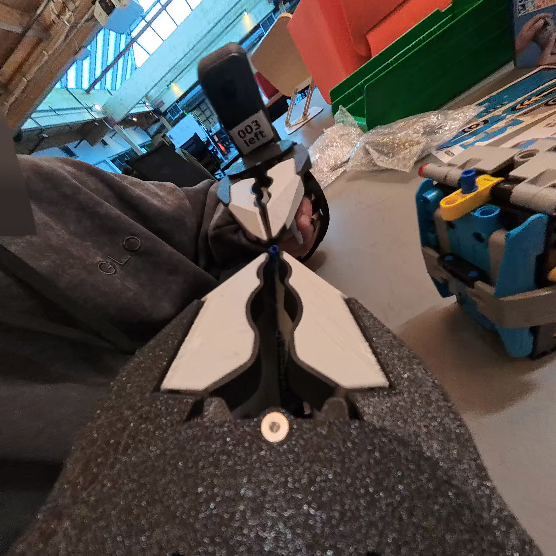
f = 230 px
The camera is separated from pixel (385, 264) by 24 cm.
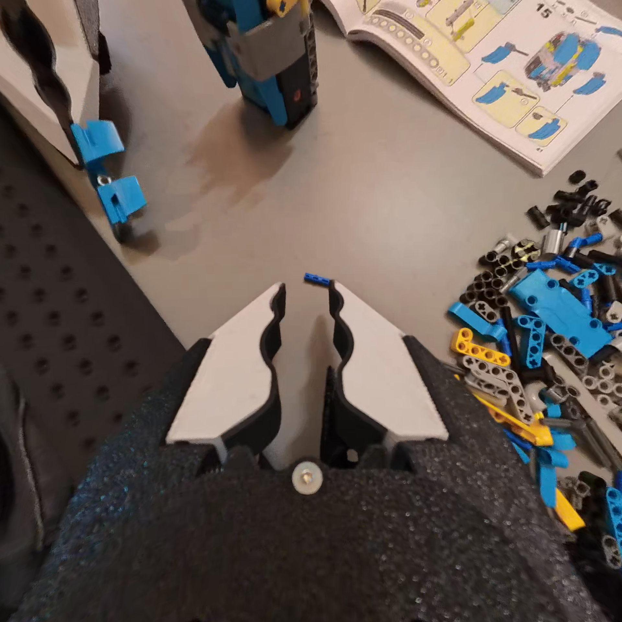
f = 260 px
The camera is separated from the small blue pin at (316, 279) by 18 cm.
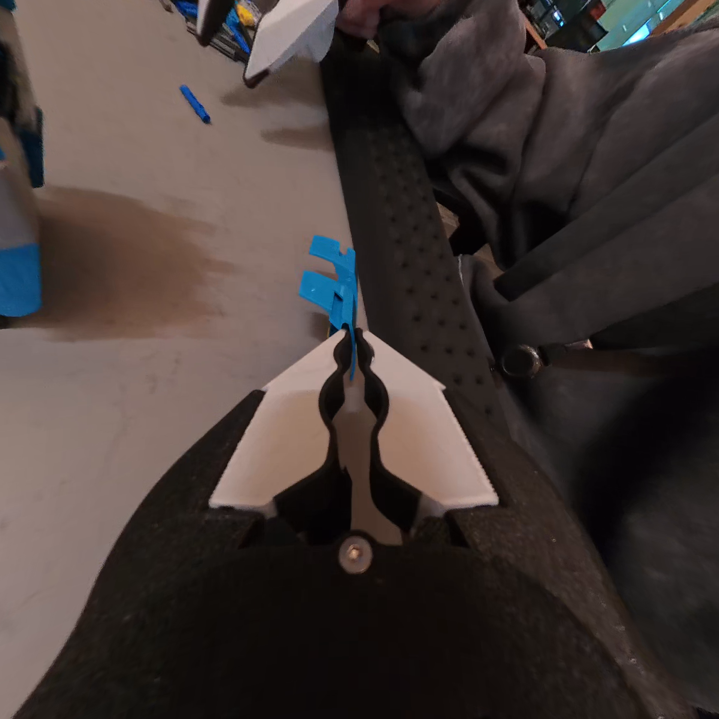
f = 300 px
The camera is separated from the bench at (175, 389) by 13 cm.
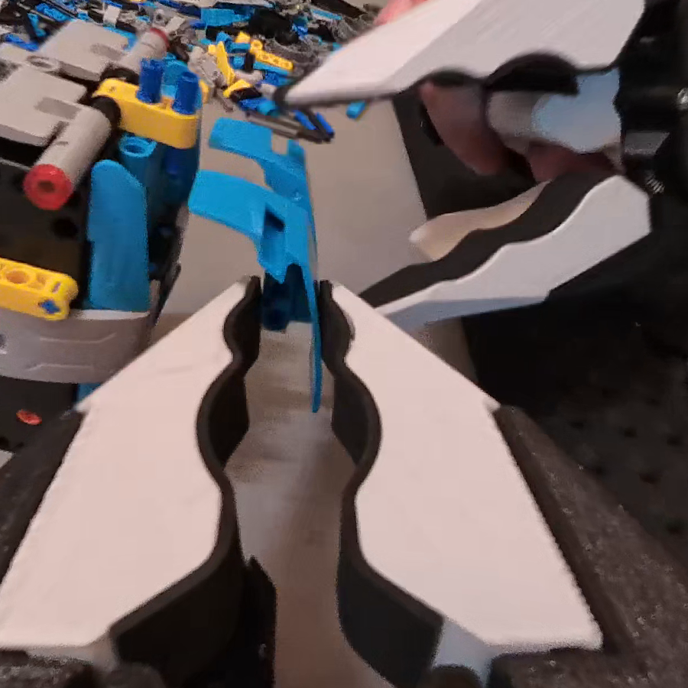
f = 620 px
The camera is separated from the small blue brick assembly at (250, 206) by 12 cm.
